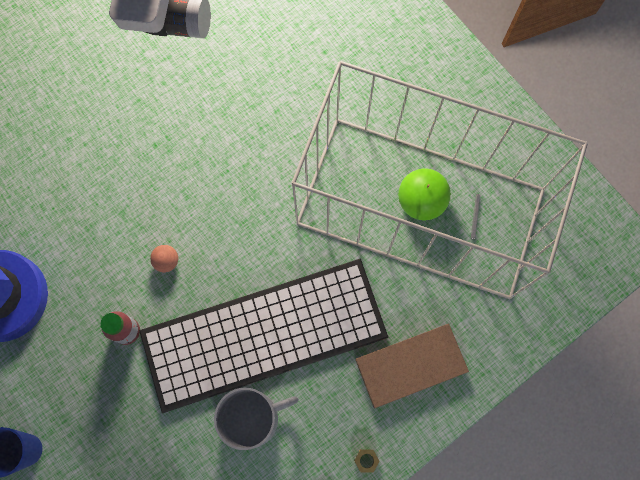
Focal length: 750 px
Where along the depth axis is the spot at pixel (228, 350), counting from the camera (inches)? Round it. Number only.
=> 45
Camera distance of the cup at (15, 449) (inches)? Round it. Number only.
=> 44
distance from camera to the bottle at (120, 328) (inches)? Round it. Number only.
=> 42
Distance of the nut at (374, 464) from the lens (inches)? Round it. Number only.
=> 43
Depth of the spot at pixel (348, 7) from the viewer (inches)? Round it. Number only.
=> 51
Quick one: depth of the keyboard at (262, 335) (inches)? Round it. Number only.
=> 45
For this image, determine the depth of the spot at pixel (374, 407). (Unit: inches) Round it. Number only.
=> 44
